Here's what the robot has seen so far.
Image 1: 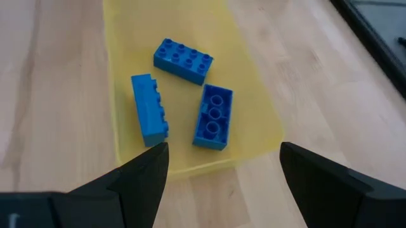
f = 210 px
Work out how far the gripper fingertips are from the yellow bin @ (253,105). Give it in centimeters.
15.4 cm

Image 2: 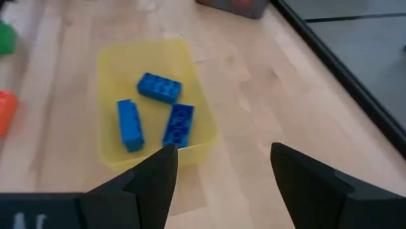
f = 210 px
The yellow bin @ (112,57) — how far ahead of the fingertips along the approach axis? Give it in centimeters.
21.0 cm

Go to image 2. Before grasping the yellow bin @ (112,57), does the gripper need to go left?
yes

